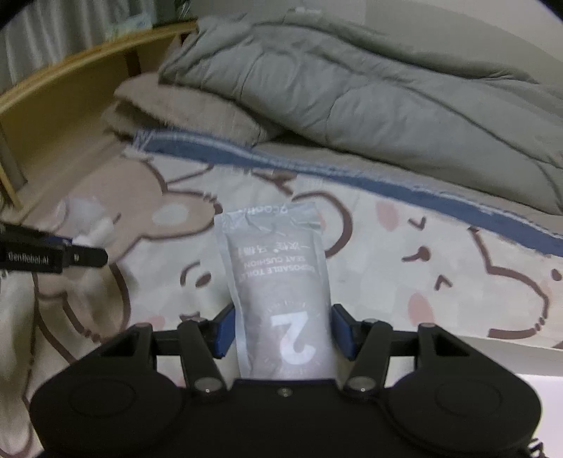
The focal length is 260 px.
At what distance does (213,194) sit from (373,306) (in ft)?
0.93

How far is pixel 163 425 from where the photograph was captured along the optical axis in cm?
3.8

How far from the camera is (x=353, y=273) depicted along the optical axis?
0.28 metres

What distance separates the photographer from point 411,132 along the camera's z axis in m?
0.42

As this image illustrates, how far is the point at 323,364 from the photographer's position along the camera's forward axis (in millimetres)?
118

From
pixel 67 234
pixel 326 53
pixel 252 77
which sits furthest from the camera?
pixel 326 53

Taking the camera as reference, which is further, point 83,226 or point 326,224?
point 326,224

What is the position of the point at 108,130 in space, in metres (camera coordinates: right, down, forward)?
(-0.578, -0.367, 0.641)

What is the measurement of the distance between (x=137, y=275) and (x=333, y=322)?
0.28 metres

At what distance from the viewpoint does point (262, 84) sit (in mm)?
449

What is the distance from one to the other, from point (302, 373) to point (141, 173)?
1.580ft

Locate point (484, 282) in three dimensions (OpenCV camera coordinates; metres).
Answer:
(0.241, 0.047, 0.250)

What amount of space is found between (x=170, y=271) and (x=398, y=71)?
615mm

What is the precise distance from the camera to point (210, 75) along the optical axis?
17.43 inches

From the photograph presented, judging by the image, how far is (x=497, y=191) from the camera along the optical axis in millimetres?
383

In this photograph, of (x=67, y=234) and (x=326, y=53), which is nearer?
(x=67, y=234)

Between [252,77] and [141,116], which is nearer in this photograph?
[252,77]

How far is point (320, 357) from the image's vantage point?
118 mm

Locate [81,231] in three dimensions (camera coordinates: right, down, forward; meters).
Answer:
(-0.185, -0.011, 0.182)

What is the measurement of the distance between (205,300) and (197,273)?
4.1 cm

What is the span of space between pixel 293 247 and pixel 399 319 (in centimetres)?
16.3

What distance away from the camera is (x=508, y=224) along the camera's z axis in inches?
12.38

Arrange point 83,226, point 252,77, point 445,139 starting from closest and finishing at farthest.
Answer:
1. point 83,226
2. point 445,139
3. point 252,77
